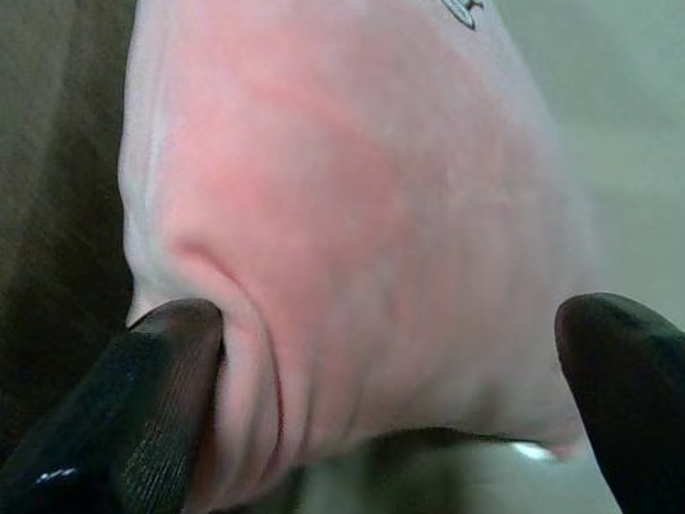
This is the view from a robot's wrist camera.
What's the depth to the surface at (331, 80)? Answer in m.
0.127 meters
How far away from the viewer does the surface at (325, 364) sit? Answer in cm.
11.3 centimeters
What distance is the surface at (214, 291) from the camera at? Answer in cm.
10.1 centimeters
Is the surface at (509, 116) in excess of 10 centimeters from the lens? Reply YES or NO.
YES
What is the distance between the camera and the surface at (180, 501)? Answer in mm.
78 millimeters
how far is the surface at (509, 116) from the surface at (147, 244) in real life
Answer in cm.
13.1 centimeters
